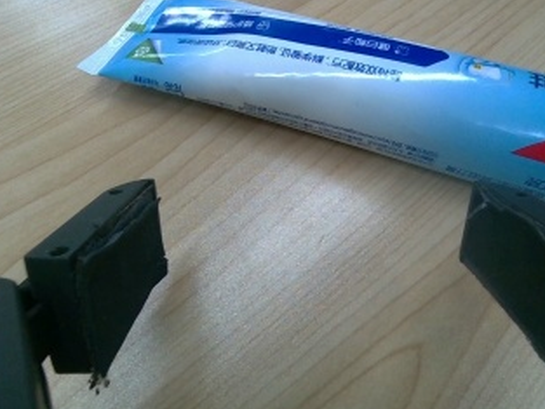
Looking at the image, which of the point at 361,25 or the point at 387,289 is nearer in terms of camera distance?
the point at 387,289

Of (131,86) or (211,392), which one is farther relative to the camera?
(131,86)

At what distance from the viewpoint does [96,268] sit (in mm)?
70

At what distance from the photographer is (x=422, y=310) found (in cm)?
11.3

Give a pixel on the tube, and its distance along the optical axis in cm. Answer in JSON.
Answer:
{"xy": [371, 101], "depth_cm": 11.6}

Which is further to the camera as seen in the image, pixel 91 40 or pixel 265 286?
pixel 91 40

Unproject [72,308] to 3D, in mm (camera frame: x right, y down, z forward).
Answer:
(-35, 18, 67)

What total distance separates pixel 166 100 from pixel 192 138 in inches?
0.84

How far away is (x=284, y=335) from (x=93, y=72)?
0.115 metres

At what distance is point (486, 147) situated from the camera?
0.359ft

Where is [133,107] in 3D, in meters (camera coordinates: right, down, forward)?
(-0.053, -0.037, 0.146)

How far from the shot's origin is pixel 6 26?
0.543 ft

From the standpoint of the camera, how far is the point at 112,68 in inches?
5.49

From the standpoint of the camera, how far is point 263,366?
10.7 centimetres

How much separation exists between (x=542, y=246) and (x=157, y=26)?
147mm

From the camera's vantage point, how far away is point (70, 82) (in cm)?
15.2

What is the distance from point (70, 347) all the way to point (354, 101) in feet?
0.319

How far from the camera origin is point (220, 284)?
0.117 meters
